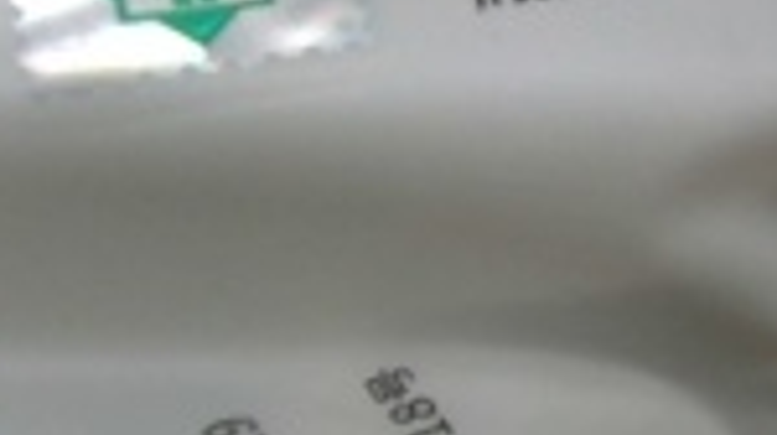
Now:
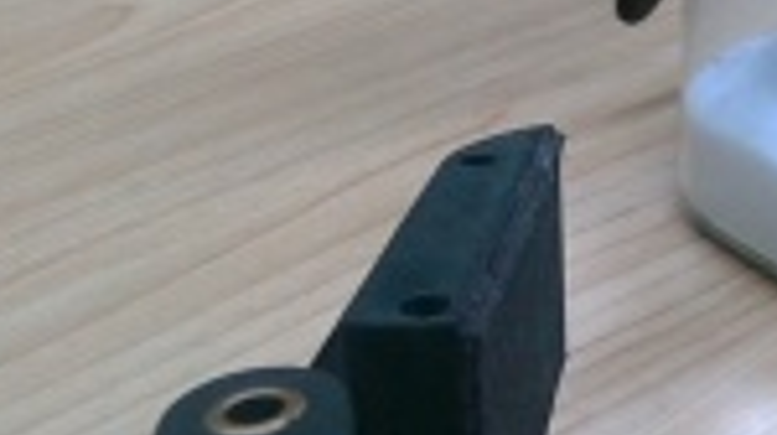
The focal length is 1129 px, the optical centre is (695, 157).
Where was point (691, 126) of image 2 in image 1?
out of view
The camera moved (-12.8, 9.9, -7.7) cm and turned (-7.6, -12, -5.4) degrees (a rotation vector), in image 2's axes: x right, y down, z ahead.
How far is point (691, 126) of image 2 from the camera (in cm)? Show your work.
In image 1: out of view, so can't triangulate
Estimated depth: about 20.7 cm
